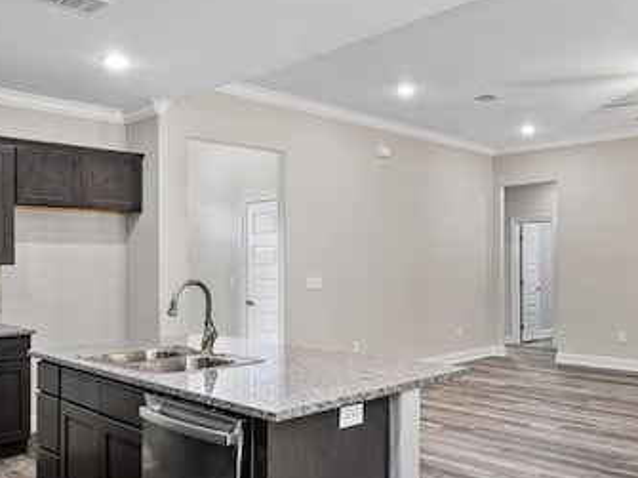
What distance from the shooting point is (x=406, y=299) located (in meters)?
7.32

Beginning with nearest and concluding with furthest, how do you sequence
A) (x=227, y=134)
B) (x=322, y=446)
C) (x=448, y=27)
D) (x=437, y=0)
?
(x=322, y=446), (x=437, y=0), (x=448, y=27), (x=227, y=134)

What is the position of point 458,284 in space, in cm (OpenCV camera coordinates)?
(183, 61, 813)

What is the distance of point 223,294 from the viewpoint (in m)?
7.83

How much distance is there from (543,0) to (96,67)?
9.71ft

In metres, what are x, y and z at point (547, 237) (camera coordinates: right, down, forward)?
(4.03, -0.03, 10.87)

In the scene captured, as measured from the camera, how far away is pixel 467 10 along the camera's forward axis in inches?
154

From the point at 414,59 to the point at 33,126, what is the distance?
310cm

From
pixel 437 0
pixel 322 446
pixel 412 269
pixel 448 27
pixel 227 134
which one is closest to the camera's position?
pixel 322 446

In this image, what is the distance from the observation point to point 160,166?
5308 mm

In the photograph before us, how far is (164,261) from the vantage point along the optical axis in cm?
528

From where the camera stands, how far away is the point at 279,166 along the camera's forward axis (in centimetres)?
612

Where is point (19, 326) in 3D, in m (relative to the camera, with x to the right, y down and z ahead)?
(-2.38, 0.71, 5.14)

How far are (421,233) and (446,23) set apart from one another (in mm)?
3725

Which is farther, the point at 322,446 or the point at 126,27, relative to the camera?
the point at 126,27

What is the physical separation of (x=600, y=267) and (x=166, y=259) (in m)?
5.44

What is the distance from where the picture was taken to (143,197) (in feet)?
17.9

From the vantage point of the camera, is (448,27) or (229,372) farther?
(448,27)

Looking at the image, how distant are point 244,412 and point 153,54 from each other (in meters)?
2.83

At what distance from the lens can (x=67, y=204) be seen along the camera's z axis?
5122 mm

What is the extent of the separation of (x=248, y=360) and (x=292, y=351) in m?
0.38

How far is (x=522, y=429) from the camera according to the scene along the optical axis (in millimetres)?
4997
